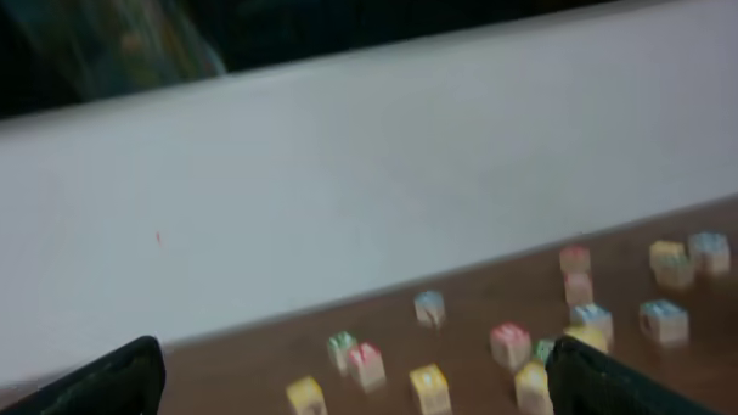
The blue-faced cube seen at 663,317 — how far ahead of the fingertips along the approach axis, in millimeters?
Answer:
248 mm forward.
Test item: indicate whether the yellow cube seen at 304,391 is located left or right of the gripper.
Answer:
Easy: left.
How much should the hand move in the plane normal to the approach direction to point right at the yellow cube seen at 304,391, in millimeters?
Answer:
Move 49 mm left and 265 mm down.
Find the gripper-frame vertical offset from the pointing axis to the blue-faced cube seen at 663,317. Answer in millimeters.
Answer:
Move 195 mm down.
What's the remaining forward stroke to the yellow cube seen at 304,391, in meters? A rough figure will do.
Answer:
Roughly 0.22 m ahead of the tips.
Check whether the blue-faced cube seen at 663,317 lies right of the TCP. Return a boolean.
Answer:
True
